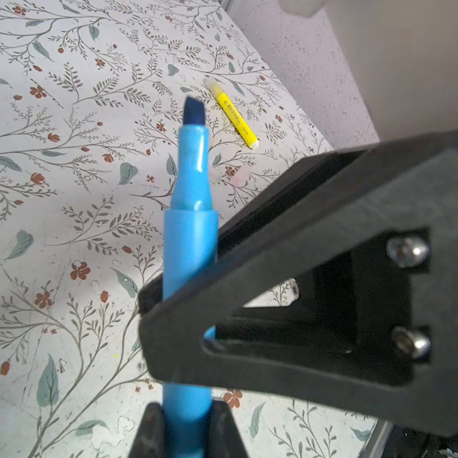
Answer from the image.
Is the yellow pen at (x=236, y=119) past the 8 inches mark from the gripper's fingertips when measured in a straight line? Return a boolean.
true
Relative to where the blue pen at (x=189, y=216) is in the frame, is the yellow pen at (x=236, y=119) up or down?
up
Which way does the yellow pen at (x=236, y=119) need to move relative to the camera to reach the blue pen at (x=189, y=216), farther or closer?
closer
